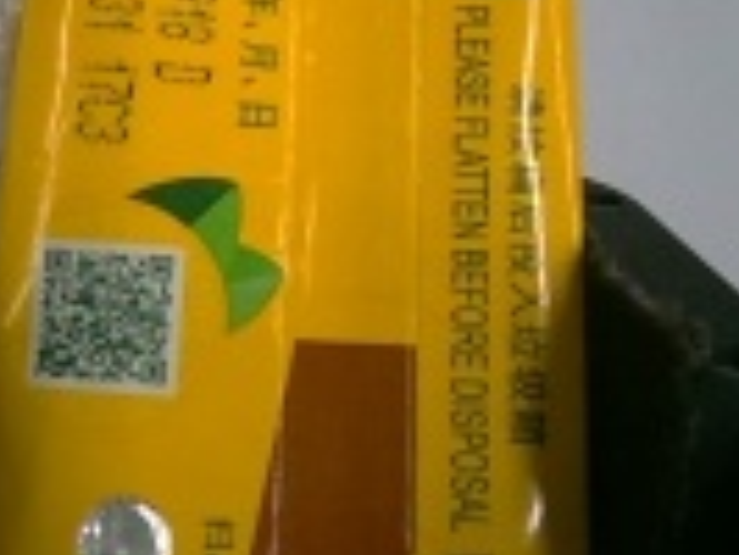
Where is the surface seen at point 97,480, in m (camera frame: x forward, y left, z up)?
(0.079, 0.018, -0.013)

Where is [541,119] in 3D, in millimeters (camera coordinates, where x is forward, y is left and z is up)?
(91, -12, 12)

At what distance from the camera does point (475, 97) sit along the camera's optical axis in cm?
9.0

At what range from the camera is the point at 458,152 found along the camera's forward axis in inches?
3.52

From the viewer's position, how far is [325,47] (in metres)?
0.09

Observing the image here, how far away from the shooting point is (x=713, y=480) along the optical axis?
7.8 centimetres

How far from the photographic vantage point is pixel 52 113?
84mm

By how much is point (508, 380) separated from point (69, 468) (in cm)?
3.1

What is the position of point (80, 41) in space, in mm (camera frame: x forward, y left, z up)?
(85, 21, 17)

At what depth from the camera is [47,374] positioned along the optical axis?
0.08m

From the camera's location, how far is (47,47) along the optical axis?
0.278 feet

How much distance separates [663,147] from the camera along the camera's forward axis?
0.21 meters

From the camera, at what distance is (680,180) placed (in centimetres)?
20.8
